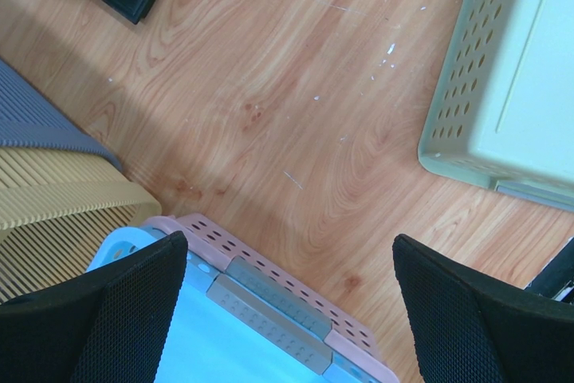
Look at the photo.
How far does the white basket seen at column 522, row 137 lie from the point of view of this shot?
I'd estimate 19.5 centimeters.
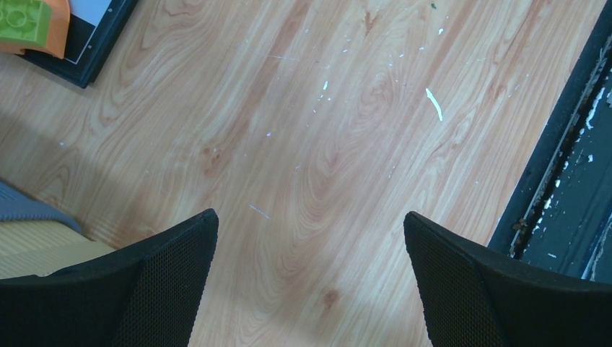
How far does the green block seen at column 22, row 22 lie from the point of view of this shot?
I'd estimate 22.8 centimeters.
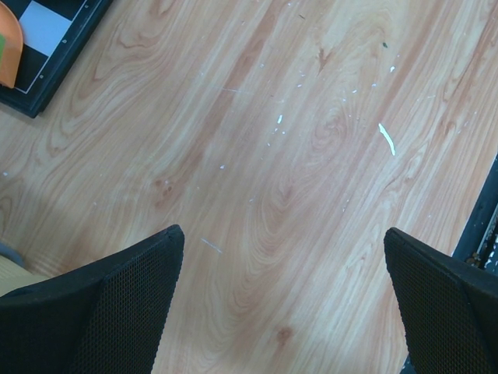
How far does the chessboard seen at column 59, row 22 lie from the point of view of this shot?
I'd estimate 28.1 centimeters.
